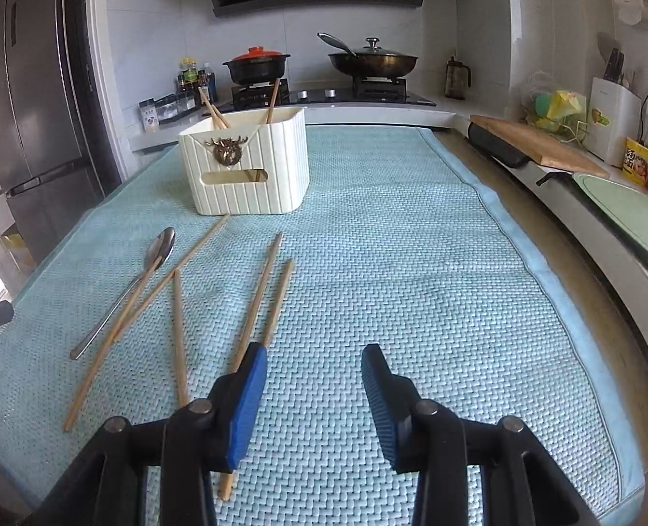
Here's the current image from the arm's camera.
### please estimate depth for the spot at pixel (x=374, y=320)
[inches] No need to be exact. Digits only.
10

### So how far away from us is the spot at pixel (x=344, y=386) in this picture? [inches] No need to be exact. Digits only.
8

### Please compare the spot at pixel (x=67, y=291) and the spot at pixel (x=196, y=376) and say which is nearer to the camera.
spot at pixel (x=196, y=376)

